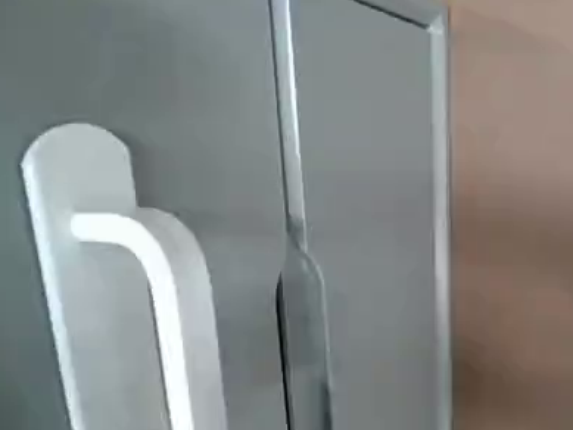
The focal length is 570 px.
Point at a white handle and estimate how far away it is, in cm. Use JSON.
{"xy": [77, 167], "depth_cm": 13.8}
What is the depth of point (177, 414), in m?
0.14
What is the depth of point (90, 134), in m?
0.14
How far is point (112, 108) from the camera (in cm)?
14.9
